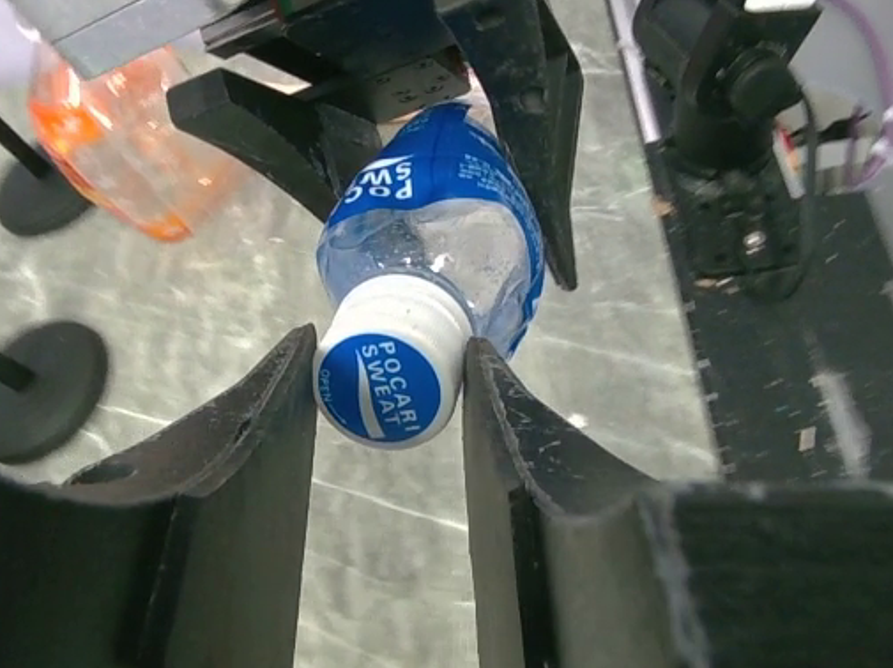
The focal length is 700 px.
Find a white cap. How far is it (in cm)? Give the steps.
Position in the image: (393, 345)
Opposite edges: (373, 446), (407, 276)
Size in the image = √((407 - 373)² + (446 - 276)²) = 173 px
Real size ≈ 3.5 cm
Distance = focal length · real size / size in the image = 700 · 3.5 / 173 = 14.2 cm
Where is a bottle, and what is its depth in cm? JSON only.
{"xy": [432, 248], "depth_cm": 16.2}
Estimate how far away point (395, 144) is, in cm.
19.8
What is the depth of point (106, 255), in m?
0.566
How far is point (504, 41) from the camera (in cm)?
16.9
